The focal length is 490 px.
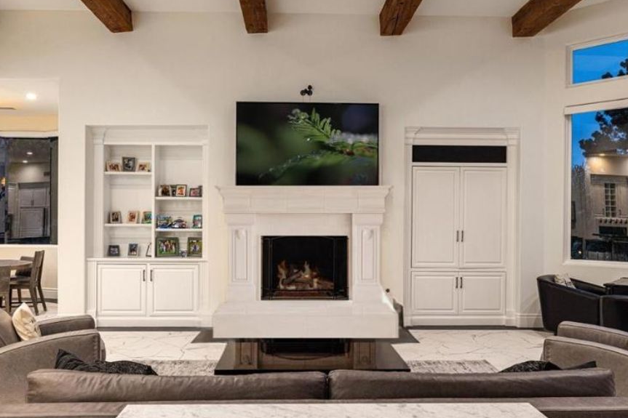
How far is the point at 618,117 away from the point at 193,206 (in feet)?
17.3

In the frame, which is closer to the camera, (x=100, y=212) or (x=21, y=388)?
(x=21, y=388)

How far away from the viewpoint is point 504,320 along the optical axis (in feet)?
20.1

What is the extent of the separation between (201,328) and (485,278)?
11.8 feet

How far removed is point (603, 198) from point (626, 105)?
1096 millimetres

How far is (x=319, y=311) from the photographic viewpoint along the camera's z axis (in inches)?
223

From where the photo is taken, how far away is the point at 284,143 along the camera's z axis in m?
5.90

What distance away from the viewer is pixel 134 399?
5.76 feet

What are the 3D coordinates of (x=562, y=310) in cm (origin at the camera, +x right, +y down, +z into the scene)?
(269, 110, 526)

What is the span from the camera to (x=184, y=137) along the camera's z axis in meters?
6.20

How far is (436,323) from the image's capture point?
611 centimetres

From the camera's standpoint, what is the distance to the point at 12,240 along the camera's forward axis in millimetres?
8136

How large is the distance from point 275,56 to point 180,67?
1.17 m

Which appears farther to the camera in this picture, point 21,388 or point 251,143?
point 251,143

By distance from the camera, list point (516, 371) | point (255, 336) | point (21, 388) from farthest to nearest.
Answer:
point (255, 336)
point (21, 388)
point (516, 371)

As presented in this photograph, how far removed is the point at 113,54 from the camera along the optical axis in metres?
5.98

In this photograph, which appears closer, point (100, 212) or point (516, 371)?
point (516, 371)

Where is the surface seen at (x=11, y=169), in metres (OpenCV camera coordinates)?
(-5.07, -0.65, 8.15)

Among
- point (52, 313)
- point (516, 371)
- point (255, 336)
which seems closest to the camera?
point (516, 371)

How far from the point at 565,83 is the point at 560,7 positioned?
1.04 meters

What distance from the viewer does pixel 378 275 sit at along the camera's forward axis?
584 centimetres

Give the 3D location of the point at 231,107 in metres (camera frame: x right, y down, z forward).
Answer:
(-1.01, -1.24, 6.00)

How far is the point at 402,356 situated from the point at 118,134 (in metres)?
4.33
